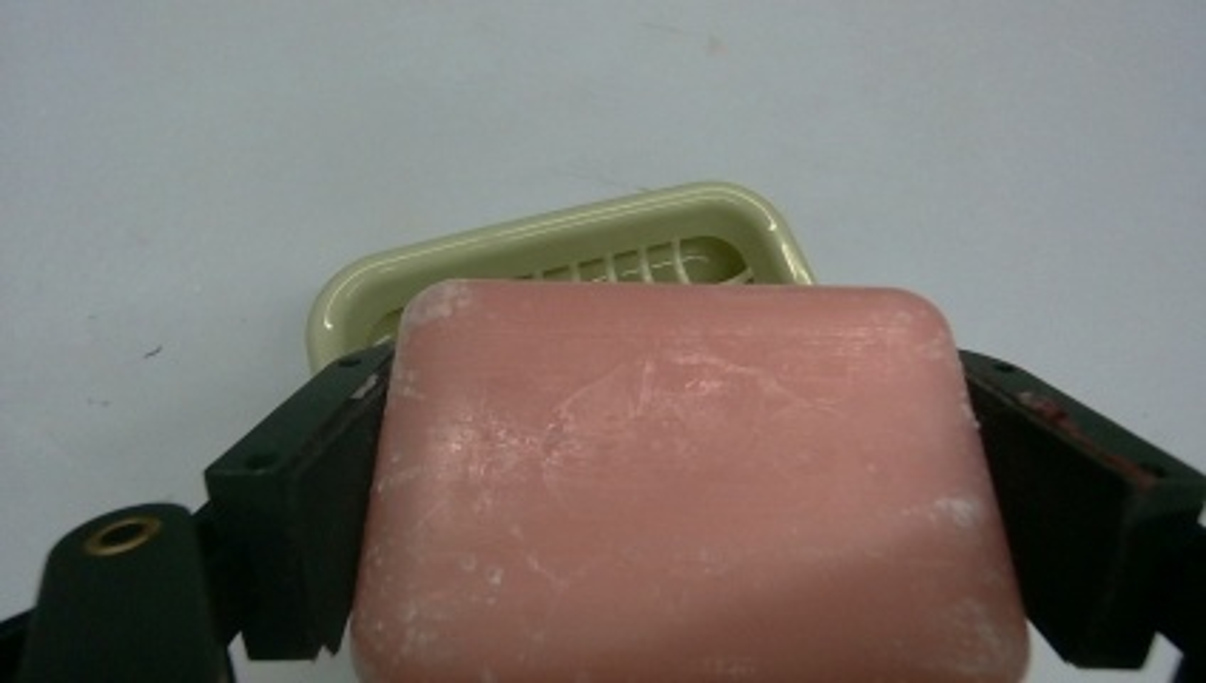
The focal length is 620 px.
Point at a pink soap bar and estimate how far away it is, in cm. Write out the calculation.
Position in the image: (684, 505)
Edge pixels: (376, 482), (988, 482)
Size in the image = 988 − 376 = 612 px
True size ≈ 6.7 cm
Depth = focal length × true size / size in the image = 620 × 6.7 / 612 = 6.8 cm
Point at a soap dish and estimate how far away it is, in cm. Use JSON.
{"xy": [698, 234], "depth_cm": 17.1}
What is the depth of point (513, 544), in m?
0.062
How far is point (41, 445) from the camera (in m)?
0.152
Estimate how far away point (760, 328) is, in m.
0.073
